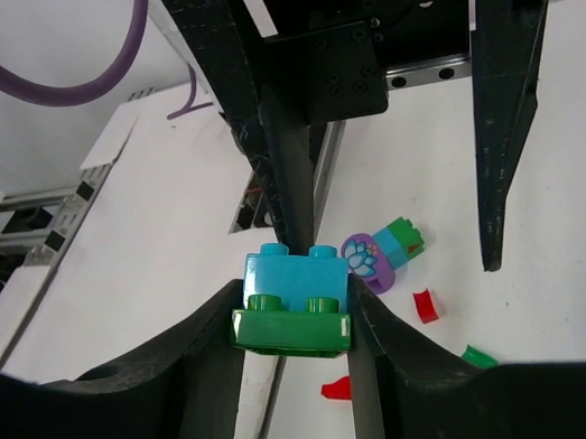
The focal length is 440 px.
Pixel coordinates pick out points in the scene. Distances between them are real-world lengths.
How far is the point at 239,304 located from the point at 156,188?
0.702m

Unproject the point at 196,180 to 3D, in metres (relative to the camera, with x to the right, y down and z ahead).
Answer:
(-0.159, -0.064, 0.745)

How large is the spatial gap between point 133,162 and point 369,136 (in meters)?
0.494

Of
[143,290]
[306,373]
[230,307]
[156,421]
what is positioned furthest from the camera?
[143,290]

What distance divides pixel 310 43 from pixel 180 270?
1.671 ft

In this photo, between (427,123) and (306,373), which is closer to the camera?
(306,373)

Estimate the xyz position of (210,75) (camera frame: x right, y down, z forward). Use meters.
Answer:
(-0.027, -0.048, 0.149)

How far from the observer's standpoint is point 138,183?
2.712 feet

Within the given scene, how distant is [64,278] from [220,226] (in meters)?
0.314

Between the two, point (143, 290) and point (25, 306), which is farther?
point (25, 306)

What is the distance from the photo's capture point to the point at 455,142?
1.753 ft

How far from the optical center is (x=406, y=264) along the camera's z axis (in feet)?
1.526

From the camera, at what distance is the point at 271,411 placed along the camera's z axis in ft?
1.438

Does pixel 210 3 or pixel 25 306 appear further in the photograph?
pixel 25 306

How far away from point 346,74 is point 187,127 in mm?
730

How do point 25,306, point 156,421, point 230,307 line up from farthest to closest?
point 25,306
point 230,307
point 156,421

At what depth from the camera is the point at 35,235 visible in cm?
84.2

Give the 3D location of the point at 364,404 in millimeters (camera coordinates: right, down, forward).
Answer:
(15, 39, 90)

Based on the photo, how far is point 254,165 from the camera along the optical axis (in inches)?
6.23

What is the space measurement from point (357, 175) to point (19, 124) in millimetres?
1180

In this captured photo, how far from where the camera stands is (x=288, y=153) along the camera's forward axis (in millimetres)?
165

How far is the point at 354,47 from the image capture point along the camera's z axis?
169 mm

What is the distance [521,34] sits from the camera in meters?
0.122
